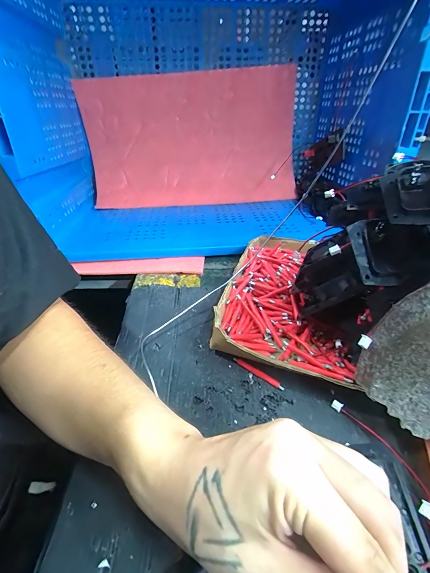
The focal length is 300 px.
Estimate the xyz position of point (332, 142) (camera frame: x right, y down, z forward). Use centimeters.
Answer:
(21.7, -26.6, 55.6)

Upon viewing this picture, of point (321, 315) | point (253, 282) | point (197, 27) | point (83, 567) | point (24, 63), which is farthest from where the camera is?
point (197, 27)

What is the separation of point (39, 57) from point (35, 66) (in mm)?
29

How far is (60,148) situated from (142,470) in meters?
0.555

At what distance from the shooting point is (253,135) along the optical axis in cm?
66.0

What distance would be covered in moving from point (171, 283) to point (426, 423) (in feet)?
1.062

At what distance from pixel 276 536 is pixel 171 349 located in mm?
216

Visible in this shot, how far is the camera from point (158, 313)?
1.249ft

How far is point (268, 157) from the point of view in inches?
26.80

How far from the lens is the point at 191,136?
0.666 m

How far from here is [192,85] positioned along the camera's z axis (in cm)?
64.6

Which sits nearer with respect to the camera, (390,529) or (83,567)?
(390,529)

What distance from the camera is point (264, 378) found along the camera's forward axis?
11.66 inches

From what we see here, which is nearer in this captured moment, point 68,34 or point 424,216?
point 424,216

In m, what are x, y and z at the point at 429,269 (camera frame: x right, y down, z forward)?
(0.143, -0.011, 0.201)

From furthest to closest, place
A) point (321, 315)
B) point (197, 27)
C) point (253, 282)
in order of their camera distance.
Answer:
point (197, 27) > point (253, 282) > point (321, 315)

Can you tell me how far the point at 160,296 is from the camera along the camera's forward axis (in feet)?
1.319

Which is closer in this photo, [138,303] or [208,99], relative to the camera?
[138,303]

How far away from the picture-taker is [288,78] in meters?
0.605

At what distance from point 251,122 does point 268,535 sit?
0.691 m

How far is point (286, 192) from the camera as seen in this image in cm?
70.1

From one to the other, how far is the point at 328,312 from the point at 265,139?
0.490 meters

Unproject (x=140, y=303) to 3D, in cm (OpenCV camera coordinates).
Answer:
(-9.6, 2.2, 39.2)
